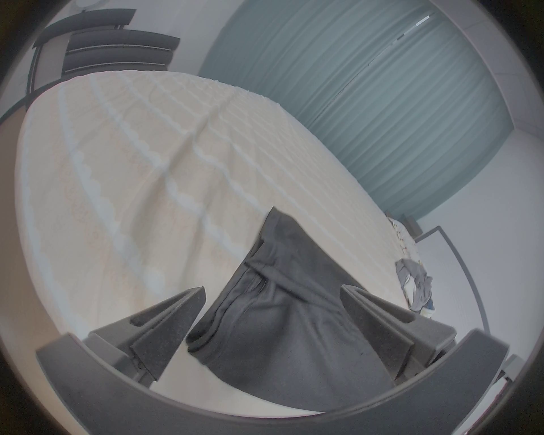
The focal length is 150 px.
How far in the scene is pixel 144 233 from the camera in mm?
99

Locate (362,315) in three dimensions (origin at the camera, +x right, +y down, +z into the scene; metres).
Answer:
(0.048, 0.051, 0.061)

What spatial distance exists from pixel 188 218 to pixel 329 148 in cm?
160.8

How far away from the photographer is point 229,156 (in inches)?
8.87

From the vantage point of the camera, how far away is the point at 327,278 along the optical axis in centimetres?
18.5

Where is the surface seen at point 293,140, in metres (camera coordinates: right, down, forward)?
(0.091, -0.312, 0.546)

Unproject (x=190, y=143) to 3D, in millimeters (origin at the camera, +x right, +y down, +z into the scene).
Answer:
(-115, -105, 179)

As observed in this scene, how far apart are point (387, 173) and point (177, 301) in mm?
1851

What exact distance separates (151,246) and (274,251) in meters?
0.116

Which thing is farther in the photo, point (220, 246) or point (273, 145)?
point (273, 145)

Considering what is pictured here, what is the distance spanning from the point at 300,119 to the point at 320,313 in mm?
1655

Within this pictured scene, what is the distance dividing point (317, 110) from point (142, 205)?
1.650m

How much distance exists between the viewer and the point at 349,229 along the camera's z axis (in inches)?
14.66

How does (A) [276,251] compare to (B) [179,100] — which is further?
(B) [179,100]

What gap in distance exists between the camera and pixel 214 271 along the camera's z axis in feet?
0.406

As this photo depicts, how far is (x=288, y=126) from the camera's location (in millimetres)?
657

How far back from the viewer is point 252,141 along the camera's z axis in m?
0.307

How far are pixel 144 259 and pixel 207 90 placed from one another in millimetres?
508

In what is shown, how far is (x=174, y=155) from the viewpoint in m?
0.152

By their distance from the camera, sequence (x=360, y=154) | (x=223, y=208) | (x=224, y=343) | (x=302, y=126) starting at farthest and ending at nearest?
1. (x=360, y=154)
2. (x=302, y=126)
3. (x=223, y=208)
4. (x=224, y=343)

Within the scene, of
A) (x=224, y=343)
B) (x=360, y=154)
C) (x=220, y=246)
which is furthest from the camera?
(x=360, y=154)

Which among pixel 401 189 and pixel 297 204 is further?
pixel 401 189

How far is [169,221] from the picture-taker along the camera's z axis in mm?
121
